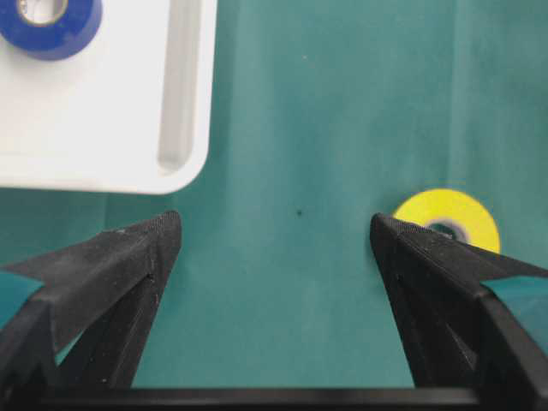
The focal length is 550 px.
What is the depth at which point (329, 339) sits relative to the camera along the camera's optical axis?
379 mm

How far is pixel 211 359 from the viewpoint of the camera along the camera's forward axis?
1.243 feet

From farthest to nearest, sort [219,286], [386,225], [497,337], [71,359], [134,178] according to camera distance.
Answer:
1. [219,286]
2. [134,178]
3. [386,225]
4. [71,359]
5. [497,337]

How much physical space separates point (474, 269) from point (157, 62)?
33.8cm

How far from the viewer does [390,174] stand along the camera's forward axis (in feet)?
1.282

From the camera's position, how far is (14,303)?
93mm

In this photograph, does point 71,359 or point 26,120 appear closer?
point 71,359

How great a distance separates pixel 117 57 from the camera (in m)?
0.402

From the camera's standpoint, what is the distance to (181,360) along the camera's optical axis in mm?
379

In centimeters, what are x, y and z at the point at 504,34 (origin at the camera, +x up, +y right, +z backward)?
(12.3, 17.7, -39.9)

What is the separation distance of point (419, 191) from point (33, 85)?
29.2cm

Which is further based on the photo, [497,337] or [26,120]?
[26,120]

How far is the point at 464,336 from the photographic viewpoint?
101 mm

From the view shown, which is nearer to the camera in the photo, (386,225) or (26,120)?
(386,225)

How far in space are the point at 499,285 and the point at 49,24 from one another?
37.3cm

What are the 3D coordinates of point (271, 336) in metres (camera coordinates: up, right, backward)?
(-0.094, 0.005, -0.380)

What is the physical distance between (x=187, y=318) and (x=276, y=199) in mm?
105

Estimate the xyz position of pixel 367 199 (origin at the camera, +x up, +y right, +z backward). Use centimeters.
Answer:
(0.2, 7.3, -38.9)

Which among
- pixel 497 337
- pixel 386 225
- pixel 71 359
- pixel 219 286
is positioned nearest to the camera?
pixel 497 337

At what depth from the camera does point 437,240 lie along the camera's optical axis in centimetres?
13.0

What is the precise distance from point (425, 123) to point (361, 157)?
0.174 ft

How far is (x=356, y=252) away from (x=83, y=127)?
0.217 m

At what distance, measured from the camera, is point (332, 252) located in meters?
0.386
